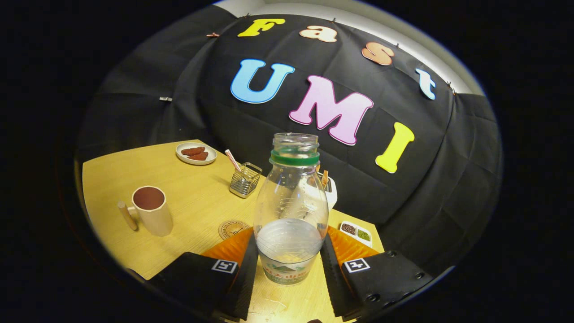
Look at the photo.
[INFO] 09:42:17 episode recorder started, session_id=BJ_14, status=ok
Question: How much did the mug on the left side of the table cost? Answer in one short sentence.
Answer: I can't tell the mug's price from a photo.

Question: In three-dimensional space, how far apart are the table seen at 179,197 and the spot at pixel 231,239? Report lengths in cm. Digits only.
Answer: 35.5

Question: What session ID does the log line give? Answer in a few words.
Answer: Session ID BJ_14

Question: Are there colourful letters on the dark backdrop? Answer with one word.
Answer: Yes

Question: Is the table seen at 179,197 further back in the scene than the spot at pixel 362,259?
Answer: yes

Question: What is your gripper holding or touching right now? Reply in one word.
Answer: Bottle

